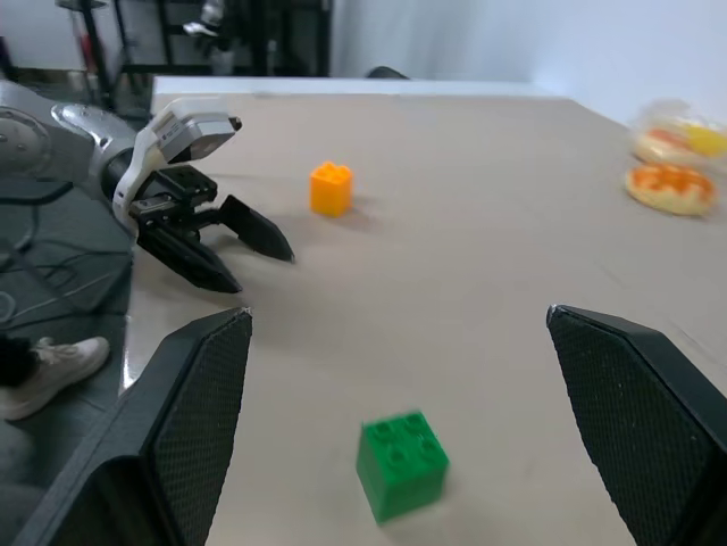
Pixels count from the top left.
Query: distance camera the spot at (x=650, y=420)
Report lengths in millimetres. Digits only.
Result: 68
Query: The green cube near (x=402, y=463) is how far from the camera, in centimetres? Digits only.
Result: 18.6
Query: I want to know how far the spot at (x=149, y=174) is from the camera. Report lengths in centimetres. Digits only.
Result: 31.8
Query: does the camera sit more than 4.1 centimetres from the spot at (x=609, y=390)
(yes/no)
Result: yes
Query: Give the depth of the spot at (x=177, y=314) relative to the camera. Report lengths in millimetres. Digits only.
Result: 303
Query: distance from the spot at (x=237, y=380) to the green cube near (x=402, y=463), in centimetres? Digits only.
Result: 12.0
